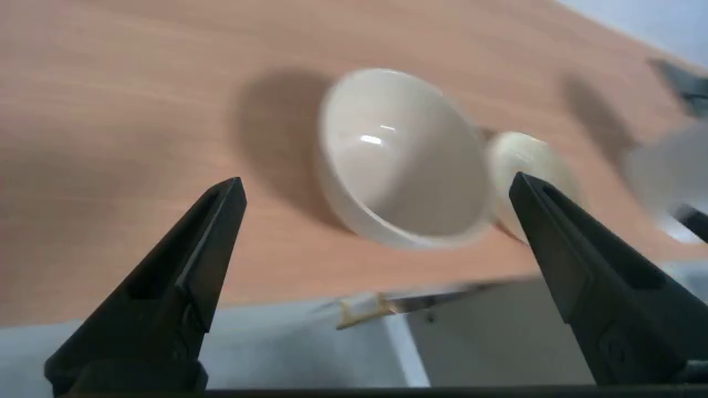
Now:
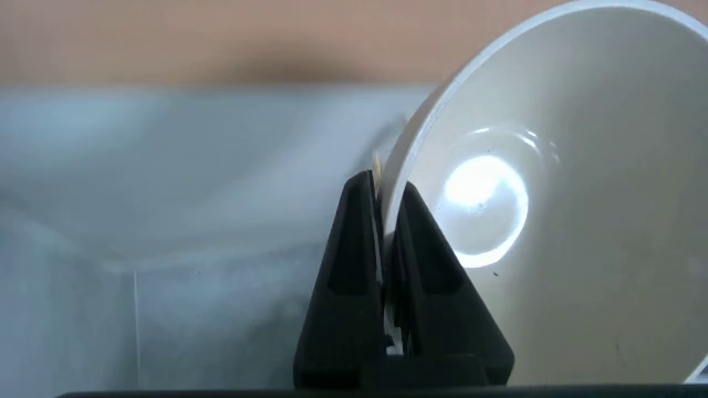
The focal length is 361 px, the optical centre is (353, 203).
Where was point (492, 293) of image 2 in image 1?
out of view
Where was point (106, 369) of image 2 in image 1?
out of view
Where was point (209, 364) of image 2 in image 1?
out of view
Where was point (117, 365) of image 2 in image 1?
out of view
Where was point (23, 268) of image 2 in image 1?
out of view
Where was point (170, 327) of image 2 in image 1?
out of view
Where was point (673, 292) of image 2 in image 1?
out of view
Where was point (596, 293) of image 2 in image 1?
out of view
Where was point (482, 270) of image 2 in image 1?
out of view
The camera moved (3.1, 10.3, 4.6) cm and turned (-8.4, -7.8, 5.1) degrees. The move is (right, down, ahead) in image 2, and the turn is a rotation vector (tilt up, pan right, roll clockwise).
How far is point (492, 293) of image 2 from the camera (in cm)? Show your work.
Same point in image 1: out of view, so can't triangulate
Estimated depth ≈ 17.3 cm
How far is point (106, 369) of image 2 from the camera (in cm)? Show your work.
Same point in image 1: out of view, so can't triangulate
Estimated depth ≈ 61.7 cm
